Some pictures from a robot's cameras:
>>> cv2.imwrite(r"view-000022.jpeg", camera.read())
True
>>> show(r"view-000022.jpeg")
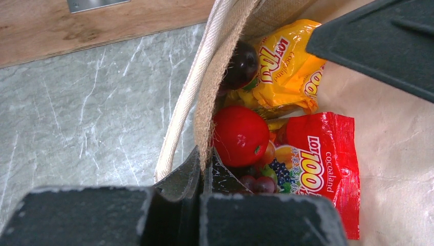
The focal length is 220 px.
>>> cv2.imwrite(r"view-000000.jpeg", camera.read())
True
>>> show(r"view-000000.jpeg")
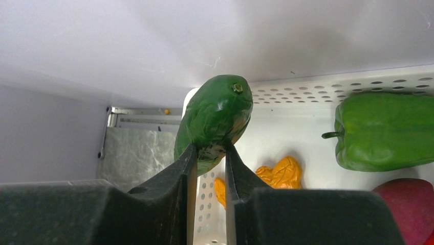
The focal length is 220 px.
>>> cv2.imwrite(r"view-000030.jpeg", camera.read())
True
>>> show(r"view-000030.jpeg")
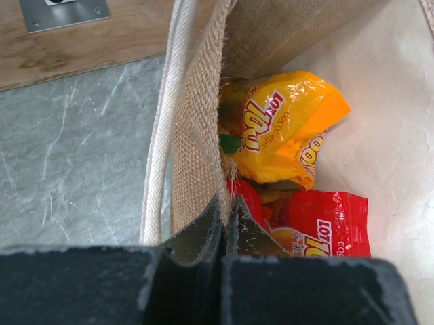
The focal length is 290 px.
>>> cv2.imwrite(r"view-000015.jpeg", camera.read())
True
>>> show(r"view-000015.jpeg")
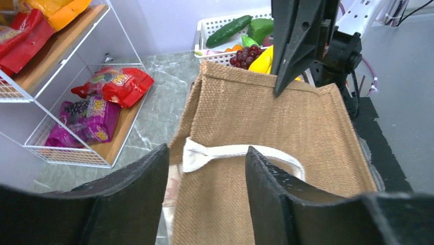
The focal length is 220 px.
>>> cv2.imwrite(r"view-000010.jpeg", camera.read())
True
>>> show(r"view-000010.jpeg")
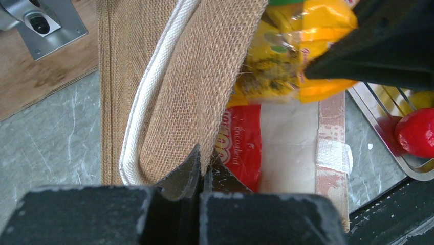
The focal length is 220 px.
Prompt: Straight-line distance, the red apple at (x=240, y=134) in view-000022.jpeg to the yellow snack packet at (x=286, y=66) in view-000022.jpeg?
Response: 10.1 cm.

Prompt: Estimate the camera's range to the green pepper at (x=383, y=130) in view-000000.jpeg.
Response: 17.5 cm.

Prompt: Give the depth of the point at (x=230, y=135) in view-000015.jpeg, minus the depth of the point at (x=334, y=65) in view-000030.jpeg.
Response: -4.6 cm.

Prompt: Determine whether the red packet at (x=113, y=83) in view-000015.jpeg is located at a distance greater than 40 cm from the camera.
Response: Yes.

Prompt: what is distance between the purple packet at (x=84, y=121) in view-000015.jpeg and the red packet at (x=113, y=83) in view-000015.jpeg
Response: 12.2 cm.

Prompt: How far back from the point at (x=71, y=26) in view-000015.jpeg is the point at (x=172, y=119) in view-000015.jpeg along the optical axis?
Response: 13.7 cm.

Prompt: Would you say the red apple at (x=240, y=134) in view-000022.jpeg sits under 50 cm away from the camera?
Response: Yes.

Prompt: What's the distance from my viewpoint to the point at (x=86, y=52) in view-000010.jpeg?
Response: 37.7 cm.

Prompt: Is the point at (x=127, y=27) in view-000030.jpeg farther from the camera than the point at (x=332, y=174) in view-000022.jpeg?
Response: Yes.

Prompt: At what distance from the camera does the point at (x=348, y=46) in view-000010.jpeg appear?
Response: 13.2 cm.

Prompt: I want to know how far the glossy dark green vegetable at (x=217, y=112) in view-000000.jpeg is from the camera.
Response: 11.0 cm.

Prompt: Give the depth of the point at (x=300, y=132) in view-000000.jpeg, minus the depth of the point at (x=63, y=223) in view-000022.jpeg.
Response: 24.8 cm.

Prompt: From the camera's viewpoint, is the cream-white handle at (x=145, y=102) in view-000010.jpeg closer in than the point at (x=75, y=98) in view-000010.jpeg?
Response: Yes.

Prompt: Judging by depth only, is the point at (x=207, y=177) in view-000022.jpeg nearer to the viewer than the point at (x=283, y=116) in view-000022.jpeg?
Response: Yes.

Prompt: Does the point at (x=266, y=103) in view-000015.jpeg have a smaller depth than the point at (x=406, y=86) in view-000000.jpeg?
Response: No.

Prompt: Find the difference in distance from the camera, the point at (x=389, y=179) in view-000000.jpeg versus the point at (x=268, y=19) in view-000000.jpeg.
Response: 9.5 cm.

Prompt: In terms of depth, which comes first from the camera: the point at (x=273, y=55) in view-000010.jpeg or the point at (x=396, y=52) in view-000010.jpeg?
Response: The point at (x=396, y=52) in view-000010.jpeg.

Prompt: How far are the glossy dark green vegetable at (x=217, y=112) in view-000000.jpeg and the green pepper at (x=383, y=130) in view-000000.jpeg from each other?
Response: 14.7 cm.

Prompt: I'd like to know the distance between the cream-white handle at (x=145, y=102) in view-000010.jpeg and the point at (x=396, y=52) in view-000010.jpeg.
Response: 15.8 cm.

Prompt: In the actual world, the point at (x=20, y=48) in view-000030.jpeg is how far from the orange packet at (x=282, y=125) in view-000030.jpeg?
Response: 34.4 cm.

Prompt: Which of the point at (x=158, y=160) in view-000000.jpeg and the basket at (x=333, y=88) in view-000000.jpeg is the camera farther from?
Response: The point at (x=158, y=160) in view-000000.jpeg.

